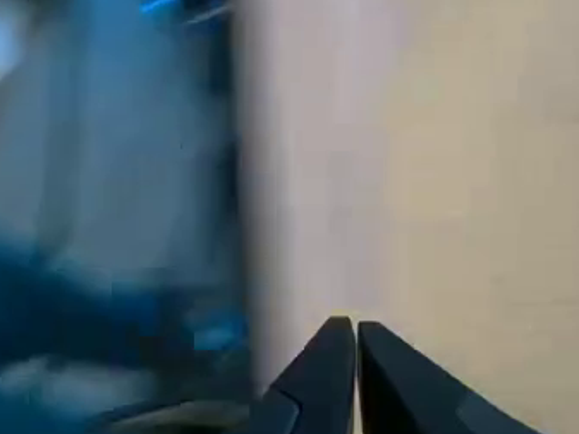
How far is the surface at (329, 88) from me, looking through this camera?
Approx. 20.1 cm.
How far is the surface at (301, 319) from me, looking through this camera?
Approx. 17.3 cm.
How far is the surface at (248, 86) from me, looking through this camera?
Approx. 23.2 cm.
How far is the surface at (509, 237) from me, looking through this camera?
Approx. 14.1 cm.
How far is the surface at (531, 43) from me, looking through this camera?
Approx. 15.5 cm.
